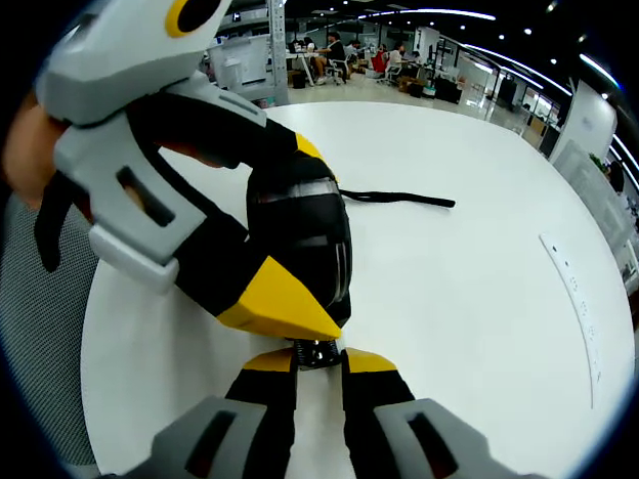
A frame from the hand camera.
Operator: distance from camera to the small metal end hook near <316, 351>? Answer in a sentence.
Robot: The distance between the camera and the small metal end hook near <316, 351> comes out to 107mm.
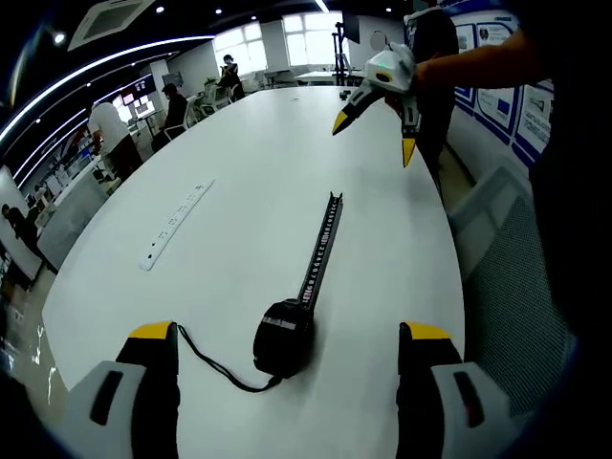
Operator: distance from camera to the case near <282, 338>? Answer in a sentence.
Robot: The distance between the camera and the case near <282, 338> comes out to 163mm.
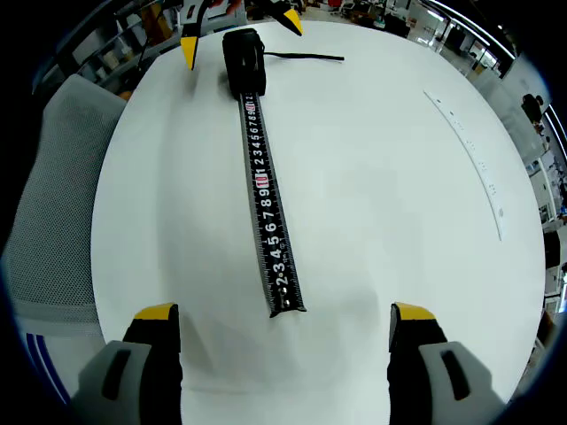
Operator: distance from camera to point <354, 365>? Answer in a sentence.
Robot: The distance between the camera and point <354, 365> comes out to 114mm.
